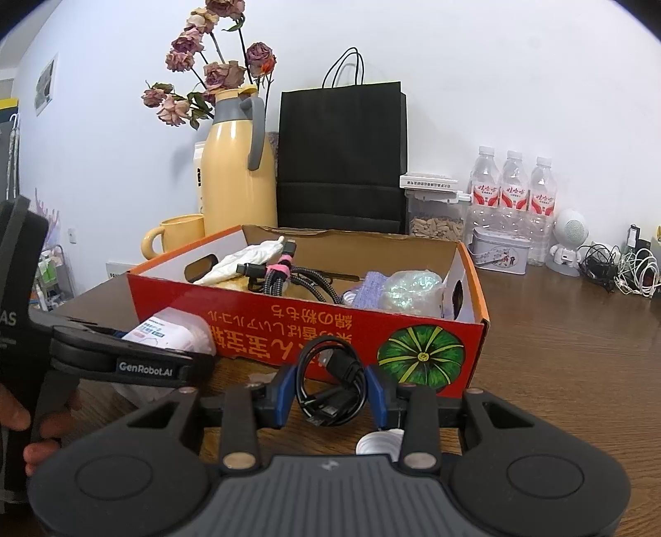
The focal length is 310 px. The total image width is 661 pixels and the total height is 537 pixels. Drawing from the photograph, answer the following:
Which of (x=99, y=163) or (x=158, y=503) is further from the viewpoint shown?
(x=99, y=163)

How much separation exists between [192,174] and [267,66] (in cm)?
49.5

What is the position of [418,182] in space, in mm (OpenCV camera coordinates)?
(141, -187, 461)

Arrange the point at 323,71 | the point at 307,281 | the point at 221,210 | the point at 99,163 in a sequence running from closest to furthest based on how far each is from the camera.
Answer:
the point at 307,281
the point at 221,210
the point at 323,71
the point at 99,163

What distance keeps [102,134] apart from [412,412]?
1397mm

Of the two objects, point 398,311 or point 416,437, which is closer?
point 416,437

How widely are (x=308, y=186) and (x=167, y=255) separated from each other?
0.341 metres

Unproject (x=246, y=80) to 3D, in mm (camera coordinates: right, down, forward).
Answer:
(-171, -436, 486)

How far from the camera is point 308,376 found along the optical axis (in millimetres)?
232

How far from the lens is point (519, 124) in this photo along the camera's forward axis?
474mm

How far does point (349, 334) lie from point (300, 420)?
0.068 meters

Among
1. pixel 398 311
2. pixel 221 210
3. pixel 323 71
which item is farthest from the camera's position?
pixel 323 71

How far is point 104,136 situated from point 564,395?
147.6cm

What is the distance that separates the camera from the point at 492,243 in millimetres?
475

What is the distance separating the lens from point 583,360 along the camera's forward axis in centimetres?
23.8

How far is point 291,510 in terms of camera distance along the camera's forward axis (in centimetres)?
4.2

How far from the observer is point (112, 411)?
0.604ft

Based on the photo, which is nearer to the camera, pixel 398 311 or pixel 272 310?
pixel 272 310

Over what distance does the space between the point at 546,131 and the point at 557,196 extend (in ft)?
0.469

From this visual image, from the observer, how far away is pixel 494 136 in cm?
50.6

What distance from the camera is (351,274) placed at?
17.01 inches

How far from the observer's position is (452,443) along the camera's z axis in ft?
0.565

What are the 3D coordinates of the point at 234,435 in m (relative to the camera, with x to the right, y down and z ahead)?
(-0.023, 0.032, 0.065)
